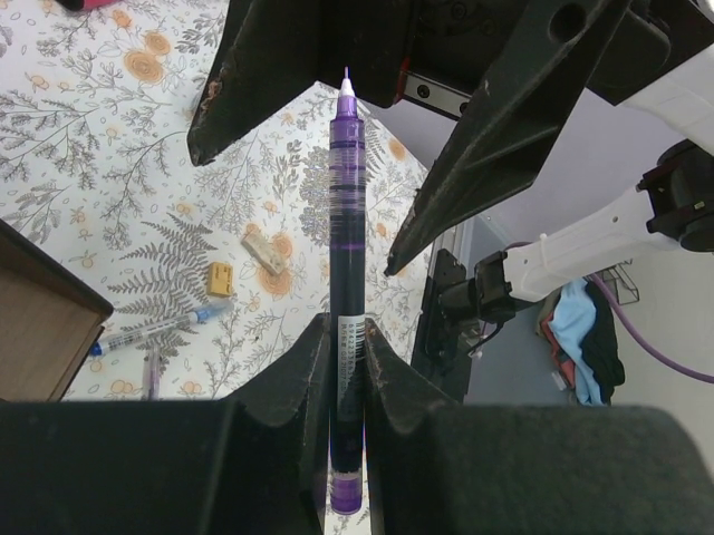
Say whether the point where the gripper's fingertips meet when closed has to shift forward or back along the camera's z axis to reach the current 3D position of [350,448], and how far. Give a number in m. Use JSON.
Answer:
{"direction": "back", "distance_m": 0.028}

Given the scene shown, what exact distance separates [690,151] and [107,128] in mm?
541

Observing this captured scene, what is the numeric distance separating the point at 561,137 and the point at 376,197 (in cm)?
33.9

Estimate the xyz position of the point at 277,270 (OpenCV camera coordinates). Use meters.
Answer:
(-0.079, -0.001, 0.490)

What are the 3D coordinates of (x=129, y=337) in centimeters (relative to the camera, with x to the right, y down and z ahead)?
(-18.4, 5.5, 36.6)

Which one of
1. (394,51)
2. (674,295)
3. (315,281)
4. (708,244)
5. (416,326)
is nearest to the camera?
(394,51)

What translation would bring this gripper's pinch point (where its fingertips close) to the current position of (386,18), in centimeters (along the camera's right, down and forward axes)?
(1.6, -11.5, 1.7)

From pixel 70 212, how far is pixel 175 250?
94 millimetres

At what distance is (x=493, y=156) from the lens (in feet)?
0.448

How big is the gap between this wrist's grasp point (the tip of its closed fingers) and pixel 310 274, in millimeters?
386

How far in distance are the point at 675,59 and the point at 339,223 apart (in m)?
0.225

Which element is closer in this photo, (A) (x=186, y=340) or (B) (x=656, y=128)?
(A) (x=186, y=340)

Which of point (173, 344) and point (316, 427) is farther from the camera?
point (173, 344)

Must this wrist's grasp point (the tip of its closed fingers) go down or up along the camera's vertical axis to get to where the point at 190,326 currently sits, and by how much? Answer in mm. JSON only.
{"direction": "down", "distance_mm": 34}

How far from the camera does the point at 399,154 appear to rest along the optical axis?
744 mm

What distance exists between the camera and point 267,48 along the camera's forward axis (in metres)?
0.160

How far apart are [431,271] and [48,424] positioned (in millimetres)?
688

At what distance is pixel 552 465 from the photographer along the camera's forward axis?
0.101 ft

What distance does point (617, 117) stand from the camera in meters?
0.673

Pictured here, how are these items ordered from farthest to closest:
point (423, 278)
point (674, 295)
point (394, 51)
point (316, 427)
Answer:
point (674, 295) → point (423, 278) → point (394, 51) → point (316, 427)

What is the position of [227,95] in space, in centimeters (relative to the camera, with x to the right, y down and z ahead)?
(-4.3, -6.2, 15.3)

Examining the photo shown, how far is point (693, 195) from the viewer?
0.379 metres

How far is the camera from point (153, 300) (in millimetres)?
398

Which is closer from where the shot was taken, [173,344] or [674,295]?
[173,344]

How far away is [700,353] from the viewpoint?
1.400m

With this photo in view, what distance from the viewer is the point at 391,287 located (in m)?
0.627

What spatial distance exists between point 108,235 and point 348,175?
349 millimetres
